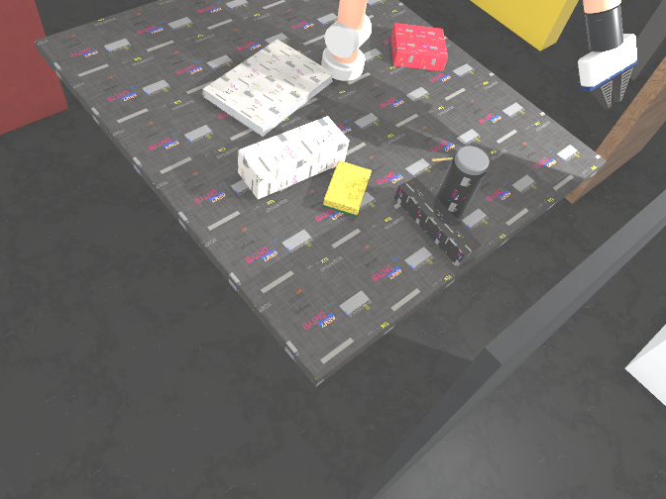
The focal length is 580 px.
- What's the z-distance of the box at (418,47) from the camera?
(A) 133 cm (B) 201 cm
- A
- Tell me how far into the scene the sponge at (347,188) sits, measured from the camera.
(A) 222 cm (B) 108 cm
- B
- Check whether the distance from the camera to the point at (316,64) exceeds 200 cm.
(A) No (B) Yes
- A
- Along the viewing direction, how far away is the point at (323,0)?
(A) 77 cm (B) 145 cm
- B
